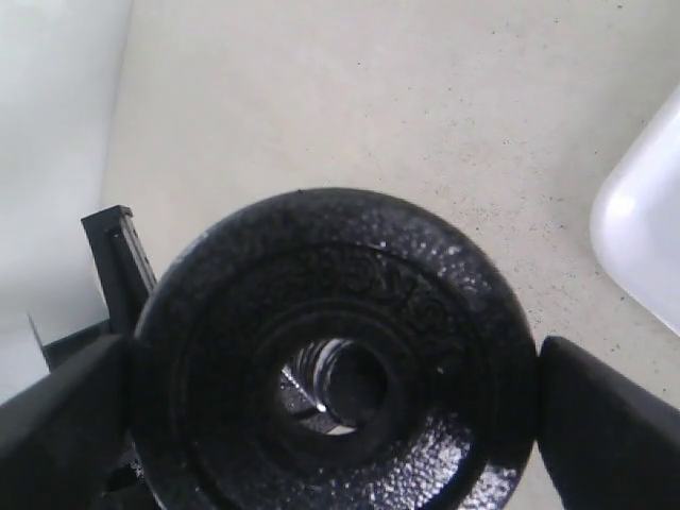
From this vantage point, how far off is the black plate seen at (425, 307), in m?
0.095
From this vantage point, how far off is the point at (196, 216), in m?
0.556
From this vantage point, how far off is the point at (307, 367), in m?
0.100
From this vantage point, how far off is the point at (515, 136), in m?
0.268
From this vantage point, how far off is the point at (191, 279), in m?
0.093
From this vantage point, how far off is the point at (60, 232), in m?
0.788
